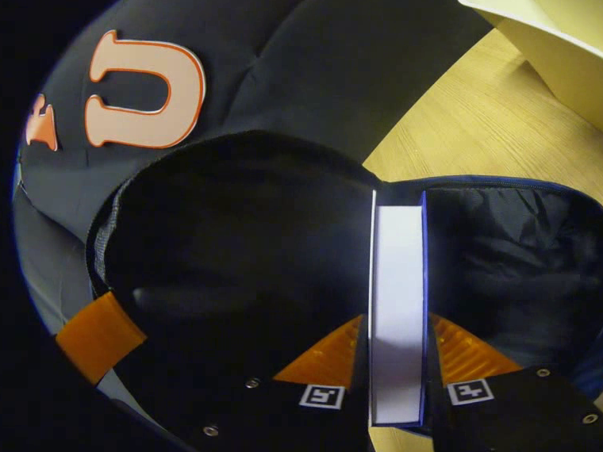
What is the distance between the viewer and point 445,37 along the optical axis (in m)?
0.278

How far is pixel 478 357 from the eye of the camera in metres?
0.074

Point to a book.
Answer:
(397, 260)

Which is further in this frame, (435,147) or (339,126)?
(339,126)

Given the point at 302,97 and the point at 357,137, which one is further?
the point at 357,137

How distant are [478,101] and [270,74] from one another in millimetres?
338

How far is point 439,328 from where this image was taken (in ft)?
0.355

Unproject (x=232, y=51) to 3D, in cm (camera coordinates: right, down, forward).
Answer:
(-13.9, -29.4, 30.0)

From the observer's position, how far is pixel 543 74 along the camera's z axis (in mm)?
122

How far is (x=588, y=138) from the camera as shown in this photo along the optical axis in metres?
0.116

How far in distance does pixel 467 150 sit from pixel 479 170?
4.6cm

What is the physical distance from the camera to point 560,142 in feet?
0.495

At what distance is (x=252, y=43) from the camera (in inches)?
11.54

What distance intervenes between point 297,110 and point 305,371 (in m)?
0.435

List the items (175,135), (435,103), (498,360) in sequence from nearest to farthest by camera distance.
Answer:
(498,360), (435,103), (175,135)

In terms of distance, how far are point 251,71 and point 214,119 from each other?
4.70 inches

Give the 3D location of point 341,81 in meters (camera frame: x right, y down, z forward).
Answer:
(0.050, -0.282, 0.373)

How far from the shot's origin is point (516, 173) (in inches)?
8.15
